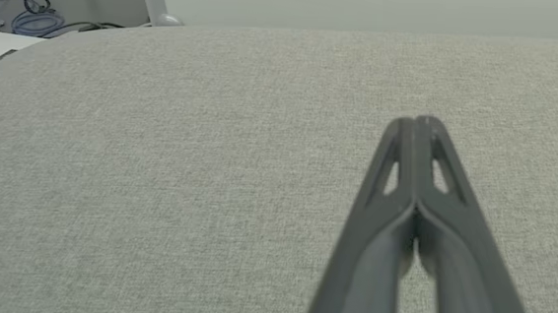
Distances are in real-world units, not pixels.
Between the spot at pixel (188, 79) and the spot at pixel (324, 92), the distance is 4.3 inches.
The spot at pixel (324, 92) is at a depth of 14.0 inches.
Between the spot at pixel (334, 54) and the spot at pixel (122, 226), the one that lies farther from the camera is the spot at pixel (334, 54).
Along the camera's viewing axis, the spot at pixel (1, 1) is 57.3 inches out.
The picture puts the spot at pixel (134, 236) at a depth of 11.0 inches.
